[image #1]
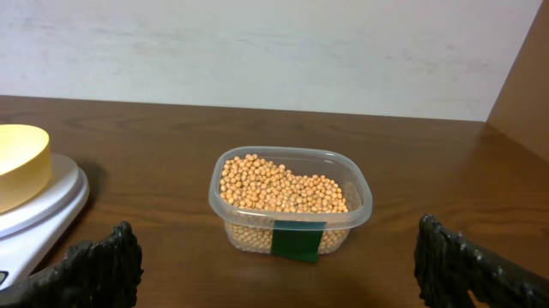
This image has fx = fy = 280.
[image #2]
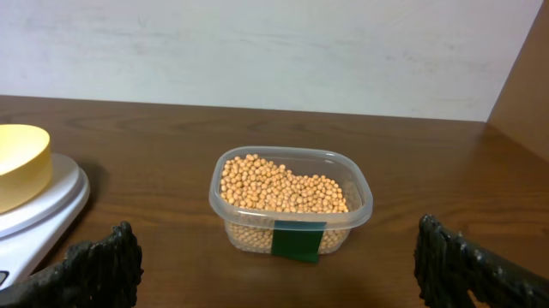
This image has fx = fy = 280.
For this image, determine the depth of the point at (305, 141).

510 mm

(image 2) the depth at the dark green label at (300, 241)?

269 mm

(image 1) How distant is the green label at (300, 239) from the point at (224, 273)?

81 mm

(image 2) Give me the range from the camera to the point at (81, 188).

322 mm

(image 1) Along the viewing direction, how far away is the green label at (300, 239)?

267 mm

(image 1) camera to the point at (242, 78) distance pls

584 mm

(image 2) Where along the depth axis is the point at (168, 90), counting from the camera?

590 mm

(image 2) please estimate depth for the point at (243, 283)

263 mm

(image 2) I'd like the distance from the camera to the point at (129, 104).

595 mm

